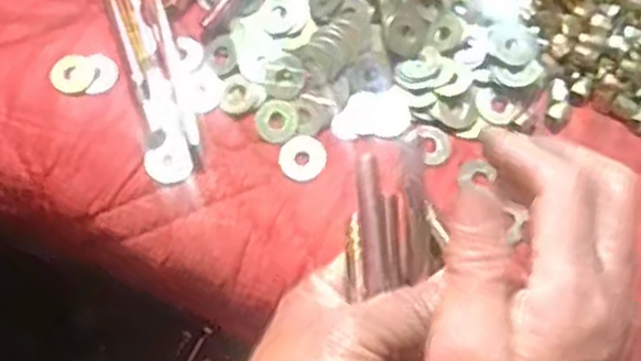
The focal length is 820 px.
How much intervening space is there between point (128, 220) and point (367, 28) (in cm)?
15.3

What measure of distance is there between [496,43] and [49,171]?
0.765 feet

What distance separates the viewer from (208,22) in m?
0.43

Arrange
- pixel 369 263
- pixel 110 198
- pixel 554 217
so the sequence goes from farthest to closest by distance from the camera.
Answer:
pixel 110 198 → pixel 369 263 → pixel 554 217

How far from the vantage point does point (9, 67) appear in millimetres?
418

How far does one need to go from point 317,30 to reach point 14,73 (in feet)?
0.51

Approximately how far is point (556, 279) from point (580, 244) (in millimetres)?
14

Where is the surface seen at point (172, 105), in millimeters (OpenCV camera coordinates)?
(-74, -37, 409)

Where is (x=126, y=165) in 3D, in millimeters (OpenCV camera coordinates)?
(-95, -7, 400)

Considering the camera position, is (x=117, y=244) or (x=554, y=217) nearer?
(x=554, y=217)

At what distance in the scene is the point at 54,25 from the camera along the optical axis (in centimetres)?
42.8

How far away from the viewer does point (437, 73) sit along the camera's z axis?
418mm

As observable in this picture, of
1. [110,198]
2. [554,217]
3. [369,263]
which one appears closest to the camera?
[554,217]

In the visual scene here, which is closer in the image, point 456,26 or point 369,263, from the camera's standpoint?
point 369,263

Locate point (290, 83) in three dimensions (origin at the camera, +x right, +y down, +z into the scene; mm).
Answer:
(-15, -49, 413)

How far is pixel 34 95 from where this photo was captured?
1.338 feet

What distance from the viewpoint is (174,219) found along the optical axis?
397 mm

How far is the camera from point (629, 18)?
0.43 meters

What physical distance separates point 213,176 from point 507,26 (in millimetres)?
170

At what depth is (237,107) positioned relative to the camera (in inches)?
16.29

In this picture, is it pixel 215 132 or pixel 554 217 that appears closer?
pixel 554 217

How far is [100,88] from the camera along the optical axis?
41.1cm

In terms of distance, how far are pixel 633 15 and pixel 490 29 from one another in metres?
0.08
